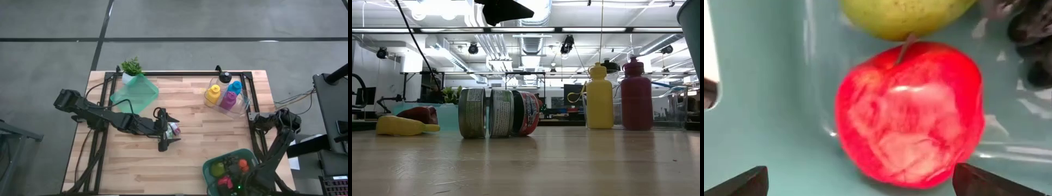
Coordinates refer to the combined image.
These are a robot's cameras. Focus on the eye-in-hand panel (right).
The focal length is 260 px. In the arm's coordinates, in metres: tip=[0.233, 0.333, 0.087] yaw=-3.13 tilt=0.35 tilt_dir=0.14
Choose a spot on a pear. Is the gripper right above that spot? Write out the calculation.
Pear: at (907, 12)
Where the gripper would land: (880, 152)
Gap right in the image: about 0.007 m
Gap up in the image: about 0.066 m
Image right, in the arm's axes = (cos(yaw), sin(yaw)) = (cos(-3.13), sin(-3.13)) = (-1.000, -0.012)
Image up, in the arm's axes = (-sin(yaw), cos(yaw)) = (0.012, -1.000)
Move = gap right * image right + gap up * image up = 0.007 * (-1.000, -0.012) + 0.066 * (0.012, -1.000) = (-0.006, -0.066) m
New position = tip + move = (0.233, 0.333) + (-0.006, -0.066) = (0.227, 0.267) m
Length of the move = sqrt((-0.006)^2 + (-0.066)^2) = 0.066 m
Lined up (within 0.02 m)? 0.066 >= 0.02, so no
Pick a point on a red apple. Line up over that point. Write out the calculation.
Red apple: at (908, 113)
Where the gripper would land: (880, 152)
Gap right in the image: about 0.012 m
Gap up in the image: about 0.023 m
Image right, in the arm's axes = (cos(yaw), sin(yaw)) = (cos(-3.13), sin(-3.13)) = (-1.000, -0.012)
Image up, in the arm's axes = (-sin(yaw), cos(yaw)) = (0.012, -1.000)
Move = gap right * image right + gap up * image up = 0.012 * (-1.000, -0.012) + 0.023 * (0.012, -1.000) = (-0.012, -0.023) m
New position = tip + move = (0.233, 0.333) + (-0.012, -0.023) = (0.221, 0.310) m
Length of the move = sqrt((-0.012)^2 + (-0.023)^2) = 0.026 m
Already lined up (within 0.02 m)? 0.026 >= 0.02, so no
